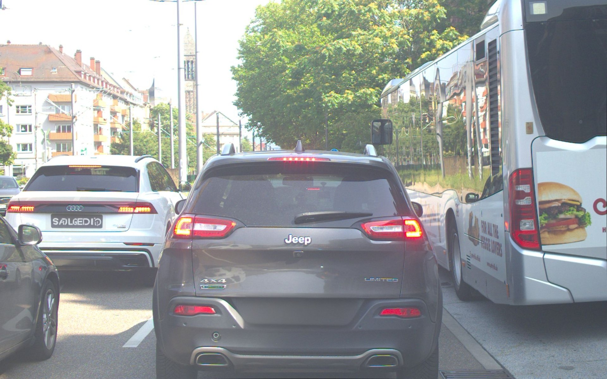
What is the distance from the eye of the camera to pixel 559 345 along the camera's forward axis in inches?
363

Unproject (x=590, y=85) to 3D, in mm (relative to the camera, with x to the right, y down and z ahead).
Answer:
(2318, -799, 8697)

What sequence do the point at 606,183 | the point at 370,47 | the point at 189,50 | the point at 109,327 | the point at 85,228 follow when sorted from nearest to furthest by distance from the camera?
1. the point at 606,183
2. the point at 109,327
3. the point at 85,228
4. the point at 189,50
5. the point at 370,47

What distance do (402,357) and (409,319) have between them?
0.75 feet

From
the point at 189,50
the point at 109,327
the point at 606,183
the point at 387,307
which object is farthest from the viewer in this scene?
the point at 189,50

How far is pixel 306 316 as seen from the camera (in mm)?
6438

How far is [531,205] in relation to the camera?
8.80m

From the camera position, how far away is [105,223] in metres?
12.6

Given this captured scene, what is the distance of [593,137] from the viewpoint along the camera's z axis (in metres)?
8.66

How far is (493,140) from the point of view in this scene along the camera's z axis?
397 inches

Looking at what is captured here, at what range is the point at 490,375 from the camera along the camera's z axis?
319 inches

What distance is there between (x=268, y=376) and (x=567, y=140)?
357cm

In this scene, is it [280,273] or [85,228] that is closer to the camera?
[280,273]

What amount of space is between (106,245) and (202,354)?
654cm

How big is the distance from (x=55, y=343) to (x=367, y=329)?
10.4 feet

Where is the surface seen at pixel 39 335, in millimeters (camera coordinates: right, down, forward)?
(-1936, 1101, 8003)

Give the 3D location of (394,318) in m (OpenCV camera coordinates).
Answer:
(0.54, 0.77, 6.31)

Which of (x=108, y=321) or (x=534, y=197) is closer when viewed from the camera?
(x=534, y=197)

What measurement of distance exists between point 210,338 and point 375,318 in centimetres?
97

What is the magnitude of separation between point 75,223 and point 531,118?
5961 millimetres

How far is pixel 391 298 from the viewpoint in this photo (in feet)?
20.8

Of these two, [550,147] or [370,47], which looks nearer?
[550,147]

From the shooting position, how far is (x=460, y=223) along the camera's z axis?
12.6m
